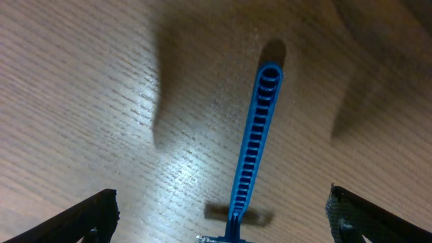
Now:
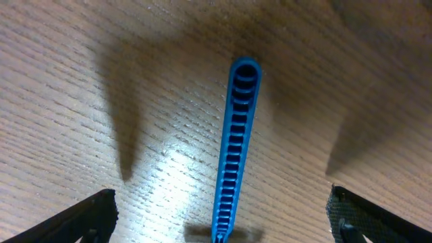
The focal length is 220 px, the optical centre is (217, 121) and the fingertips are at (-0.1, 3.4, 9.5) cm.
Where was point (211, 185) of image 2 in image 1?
[231, 168]
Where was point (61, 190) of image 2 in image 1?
[107, 164]
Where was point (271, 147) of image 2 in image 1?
[285, 138]
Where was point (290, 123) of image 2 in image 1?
[303, 119]
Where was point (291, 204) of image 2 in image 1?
[300, 190]
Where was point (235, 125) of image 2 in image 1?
[255, 125]
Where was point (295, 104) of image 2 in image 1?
[309, 103]
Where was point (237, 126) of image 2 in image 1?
[257, 126]
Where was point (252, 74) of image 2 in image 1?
[275, 75]
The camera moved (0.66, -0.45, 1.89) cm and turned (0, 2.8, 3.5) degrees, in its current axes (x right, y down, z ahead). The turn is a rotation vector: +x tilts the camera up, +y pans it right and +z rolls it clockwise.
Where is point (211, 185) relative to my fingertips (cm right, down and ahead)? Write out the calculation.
Match in image 1: (231, 168)
Lens distortion: small
Without the rotation = (231, 168) rotated by (0, -2.8, -3.5) degrees = (223, 167)
Shift in y = 167 − 185 = -18 px
Pixels from centre = 167 − 121 = 46 px
Depth = (focal length × move down − pixels from centre × move ahead) ÷ shift = (220 × (-0.45) − 46 × 1.89) ÷ (-18) = (-99 − 86.94) ÷ (-18) = -185.94 ÷ (-18) = 10.3 cm
Right of the camera = (x − centre x) × depth ÷ focal length = (211 − 217) × 10.3 ÷ 220 = -0.3 cm
Down from the camera = (y − centre y) × depth ÷ focal length = (185 − 121) × 10.3 ÷ 220 = 3.0 cm
From the fingertips = (right, down, depth) − fingertips = (-0.3, 3.0, 10.3) − (-0.1, 3.4, 9.5) = (-0.2, -0.4, 0.8) cm
Between the fingers? maybe
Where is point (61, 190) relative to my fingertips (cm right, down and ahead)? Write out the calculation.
Match in image 1: (107, 164)
Lens distortion: small
Without the rotation = (107, 164) rotated by (0, -2.8, -3.5) degrees = (96, 172)
Shift in x = 96 − 61 = 35 px
Pixels from centre = 96 − 217 = -121 px
Depth = (focal length × move right − pixels from centre × move ahead) ÷ shift = (220 × 0.66 − (-121) × 1.89) ÷ 35 = (145.2 − (-228.69)) ÷ 35 = 373.89 ÷ 35 = 10.7 cm
Right of the camera = (x − centre x) × depth ÷ focal length = (61 − 217) × 10.7 ÷ 220 = -7.6 cm
Down from the camera = (y − centre y) × depth ÷ focal length = (190 − 121) × 10.7 ÷ 220 = 3.4 cm
From the fingertips = (right, down, depth) − fingertips = (-7.6, 3.4, 10.7) − (-0.1, 3.4, 9.5) = (-7.5, 0.0, 1.2) cm
Between the fingers? no
